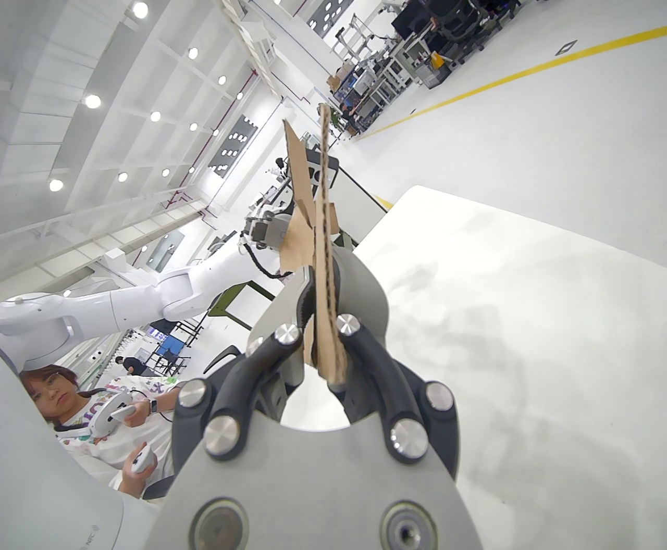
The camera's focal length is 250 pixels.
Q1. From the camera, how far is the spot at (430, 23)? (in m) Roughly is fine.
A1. About 2.8 m.

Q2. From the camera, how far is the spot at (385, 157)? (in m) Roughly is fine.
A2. About 3.1 m.

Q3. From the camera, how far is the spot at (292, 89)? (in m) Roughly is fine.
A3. About 5.8 m.

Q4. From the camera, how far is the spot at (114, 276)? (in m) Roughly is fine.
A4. About 4.7 m.

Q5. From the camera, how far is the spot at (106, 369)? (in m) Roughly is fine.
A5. About 3.9 m.

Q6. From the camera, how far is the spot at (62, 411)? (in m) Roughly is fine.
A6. About 0.7 m.

